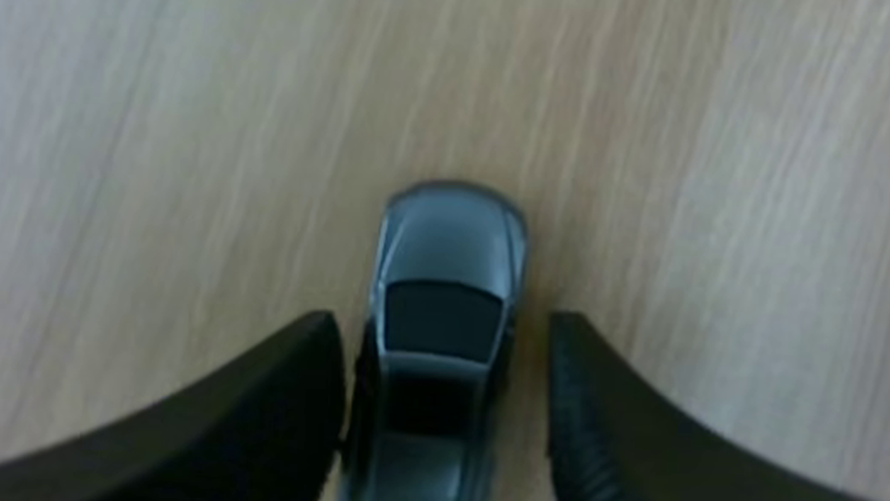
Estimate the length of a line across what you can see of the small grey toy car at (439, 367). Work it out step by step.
Physical span ≈ 2.5 cm
Opposite edges: (359, 354), (503, 379)
Span in the image = √((503 − 359)² + (379 − 354)²) = 146 px
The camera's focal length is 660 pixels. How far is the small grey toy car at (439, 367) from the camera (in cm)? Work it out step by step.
Distance from the camera = focal length × physical span / span in the image = 660 × 2.5 / 146 = 11.3 cm
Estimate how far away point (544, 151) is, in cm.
13.1
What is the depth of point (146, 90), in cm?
12.9
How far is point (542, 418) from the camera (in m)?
0.13
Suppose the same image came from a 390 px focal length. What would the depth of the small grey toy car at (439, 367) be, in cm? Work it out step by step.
Distance from the camera = focal length × physical span / span in the image = 390 × 2.5 / 146 = 6.7 cm
